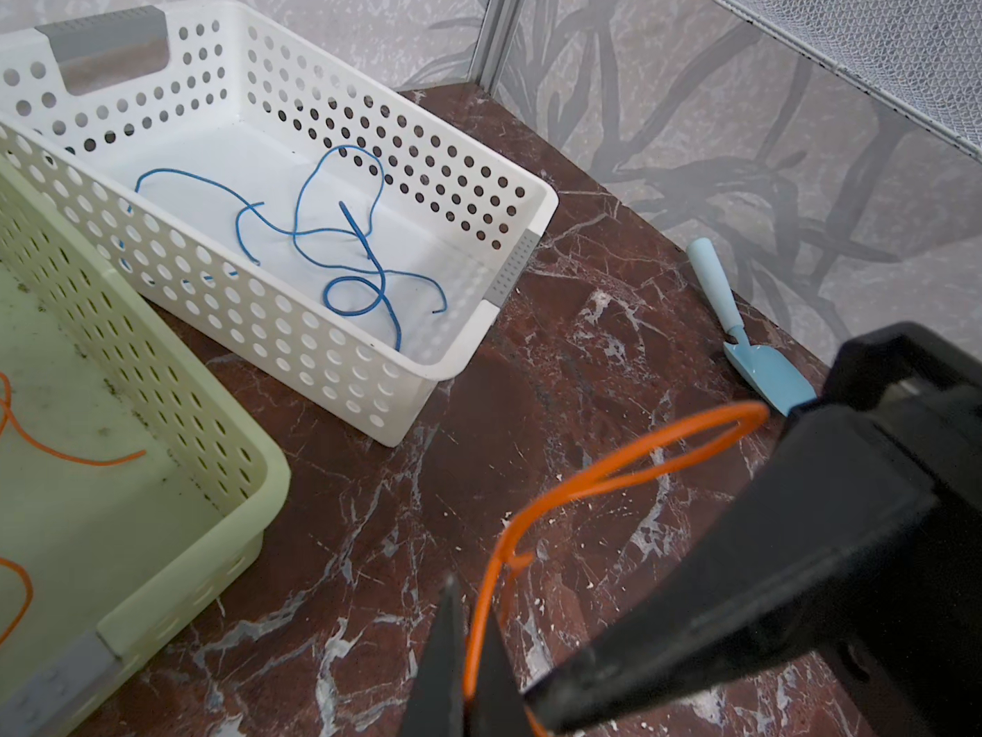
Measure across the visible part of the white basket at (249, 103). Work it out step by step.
Real size ~ 29.8 cm
Edge pixels: (8, 34), (488, 328)
Size in the image = sqrt((488 - 8)**2 + (328 - 34)**2) = 563 px
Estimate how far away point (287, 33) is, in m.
0.35
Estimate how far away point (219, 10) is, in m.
0.35
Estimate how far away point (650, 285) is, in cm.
47.4
